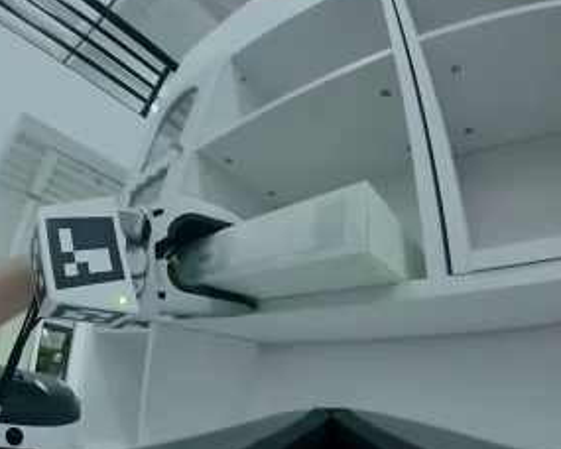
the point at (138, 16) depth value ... 301.1 cm
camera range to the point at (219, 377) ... 47.6 cm
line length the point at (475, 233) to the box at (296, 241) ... 34.7 cm
